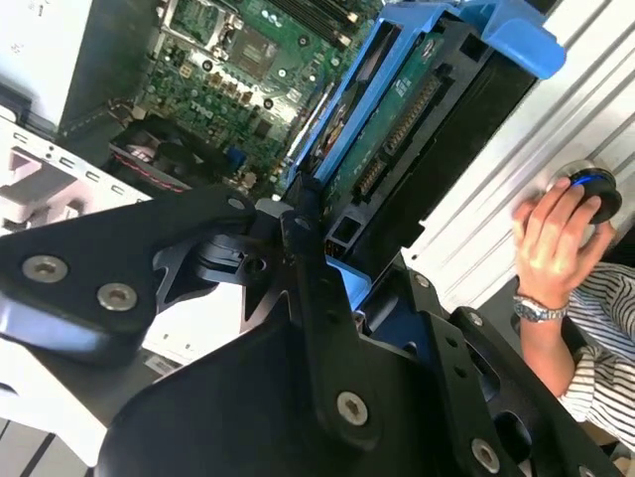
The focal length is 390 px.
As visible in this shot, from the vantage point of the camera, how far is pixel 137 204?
9.5cm

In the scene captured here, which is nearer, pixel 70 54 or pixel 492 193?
pixel 70 54

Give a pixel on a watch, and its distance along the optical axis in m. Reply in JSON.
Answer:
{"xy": [535, 309], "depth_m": 0.544}

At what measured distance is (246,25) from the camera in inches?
15.54

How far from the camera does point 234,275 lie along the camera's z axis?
115mm

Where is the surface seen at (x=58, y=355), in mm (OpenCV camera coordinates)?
(-44, 20, 66)

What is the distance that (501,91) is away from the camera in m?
0.10

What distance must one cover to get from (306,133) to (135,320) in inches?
13.04

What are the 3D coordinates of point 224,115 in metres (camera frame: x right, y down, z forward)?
(-0.104, -0.135, 0.445)

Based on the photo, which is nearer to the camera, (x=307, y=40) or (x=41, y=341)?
(x=41, y=341)

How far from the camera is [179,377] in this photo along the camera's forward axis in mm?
66

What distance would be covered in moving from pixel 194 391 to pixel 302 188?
0.10 m

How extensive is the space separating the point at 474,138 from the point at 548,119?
41.1 centimetres

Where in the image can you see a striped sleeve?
[606, 343]

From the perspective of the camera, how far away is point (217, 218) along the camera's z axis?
10.6cm

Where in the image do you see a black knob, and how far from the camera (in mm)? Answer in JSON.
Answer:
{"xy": [595, 190], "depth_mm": 436}

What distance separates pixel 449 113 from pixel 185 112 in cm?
39.8

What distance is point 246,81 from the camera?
42.4 centimetres

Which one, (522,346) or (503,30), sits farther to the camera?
(522,346)

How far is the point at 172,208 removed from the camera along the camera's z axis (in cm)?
9.9
